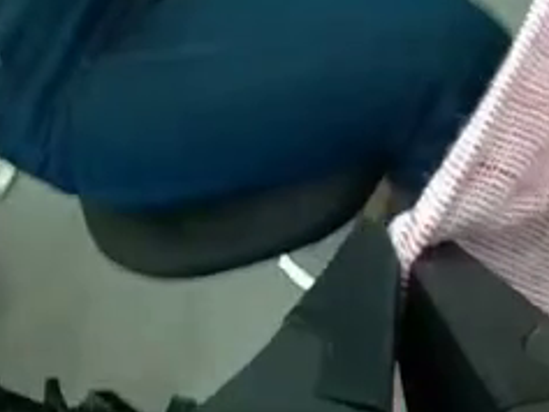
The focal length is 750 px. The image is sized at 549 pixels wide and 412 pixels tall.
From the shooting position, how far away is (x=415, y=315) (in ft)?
0.295

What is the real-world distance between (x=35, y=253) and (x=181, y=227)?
1308 millimetres

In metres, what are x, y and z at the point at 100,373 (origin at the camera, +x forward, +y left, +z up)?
(1.736, 0.383, -0.369)

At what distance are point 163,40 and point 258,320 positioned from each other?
0.934 meters

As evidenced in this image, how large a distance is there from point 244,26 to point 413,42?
14.7cm

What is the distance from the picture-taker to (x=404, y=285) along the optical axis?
8.8 centimetres

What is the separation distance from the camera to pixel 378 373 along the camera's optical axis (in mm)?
64

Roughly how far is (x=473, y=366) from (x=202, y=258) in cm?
69.3

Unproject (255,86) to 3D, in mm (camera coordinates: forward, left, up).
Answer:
(633, 15, 102)

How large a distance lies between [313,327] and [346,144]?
0.594 m

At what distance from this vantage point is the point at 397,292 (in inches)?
3.15

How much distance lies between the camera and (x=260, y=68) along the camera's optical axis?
63.1 cm

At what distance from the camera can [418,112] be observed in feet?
2.111

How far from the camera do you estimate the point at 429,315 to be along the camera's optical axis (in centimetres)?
8.0

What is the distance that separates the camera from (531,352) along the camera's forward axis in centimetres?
6.6

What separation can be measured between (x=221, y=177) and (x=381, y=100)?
0.161 m

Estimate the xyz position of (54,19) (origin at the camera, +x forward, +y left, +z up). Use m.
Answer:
(0.630, 0.185, 0.158)

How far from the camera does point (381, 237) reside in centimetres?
9.4
